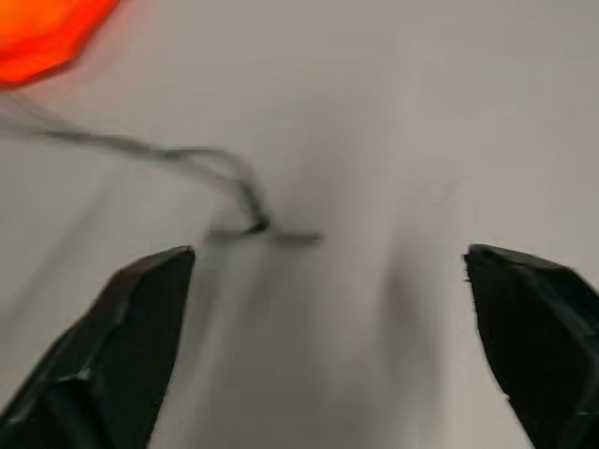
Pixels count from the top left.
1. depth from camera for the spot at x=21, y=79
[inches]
approximately 8.6 in
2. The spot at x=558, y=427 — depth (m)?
approximately 0.063 m
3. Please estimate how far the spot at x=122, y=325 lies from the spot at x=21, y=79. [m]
approximately 0.229 m
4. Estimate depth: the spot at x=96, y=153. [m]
approximately 0.181 m
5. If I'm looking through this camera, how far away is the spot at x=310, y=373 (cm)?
approximately 12.7 cm
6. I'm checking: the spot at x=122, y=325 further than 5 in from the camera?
no
